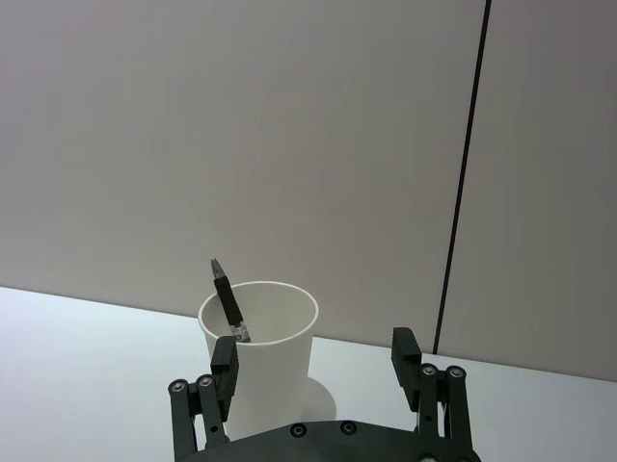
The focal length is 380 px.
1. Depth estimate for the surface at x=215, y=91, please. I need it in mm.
370
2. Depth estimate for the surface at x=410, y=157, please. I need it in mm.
348
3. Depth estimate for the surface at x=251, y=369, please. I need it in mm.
251
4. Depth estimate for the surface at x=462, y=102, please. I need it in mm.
322
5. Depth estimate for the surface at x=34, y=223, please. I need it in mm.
485
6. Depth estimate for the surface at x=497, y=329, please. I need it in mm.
386
